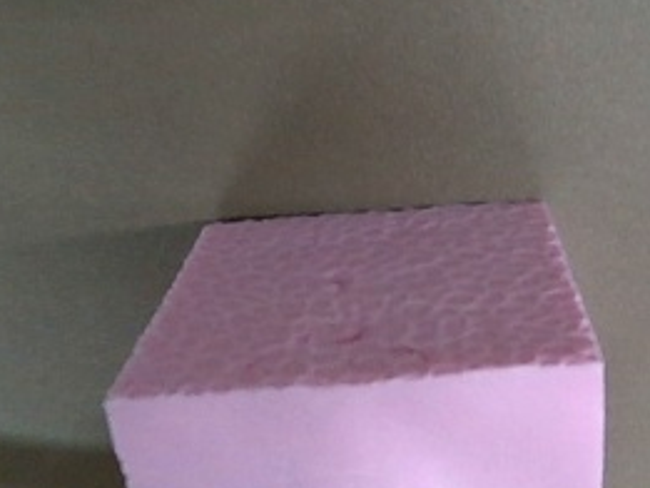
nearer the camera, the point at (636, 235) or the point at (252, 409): the point at (252, 409)
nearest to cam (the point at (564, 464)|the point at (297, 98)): the point at (564, 464)
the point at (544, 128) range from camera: 16 cm
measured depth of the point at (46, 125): 17 cm
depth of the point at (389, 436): 12 cm
